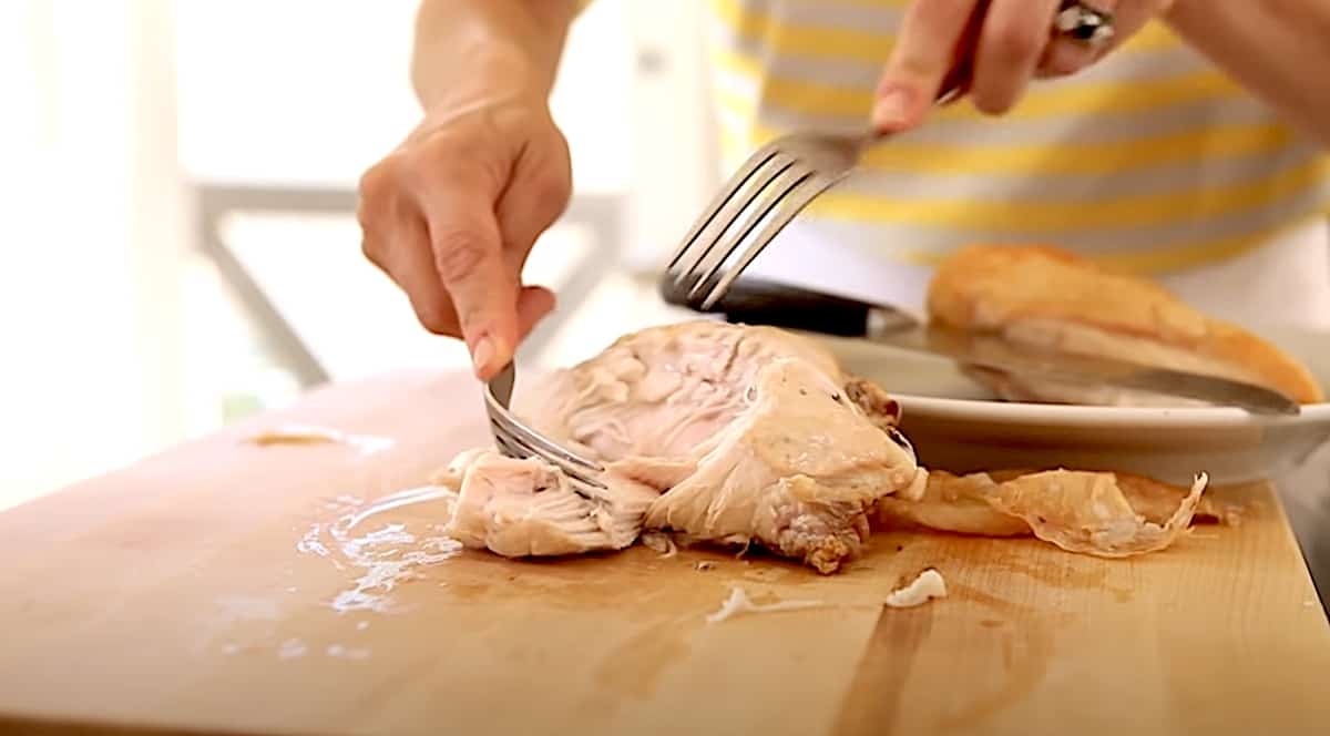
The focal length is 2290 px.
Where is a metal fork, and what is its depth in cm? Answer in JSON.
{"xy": [757, 211], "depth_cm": 81.0}
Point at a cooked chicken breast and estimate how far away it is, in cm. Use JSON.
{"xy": [699, 449], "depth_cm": 80.4}
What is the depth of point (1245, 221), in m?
1.211
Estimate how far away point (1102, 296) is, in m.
0.972
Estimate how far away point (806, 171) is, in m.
0.813
